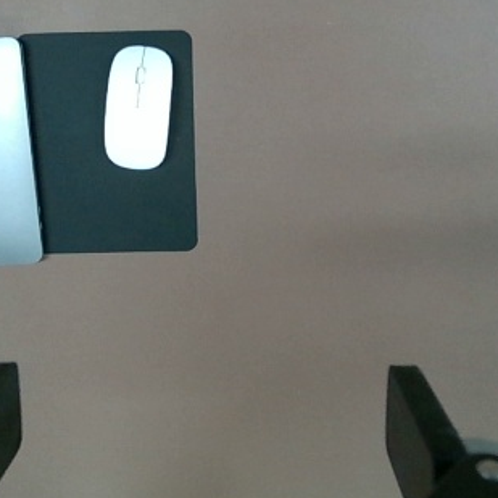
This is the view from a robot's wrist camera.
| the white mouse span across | 5.8 cm |
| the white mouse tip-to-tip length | 11.5 cm |
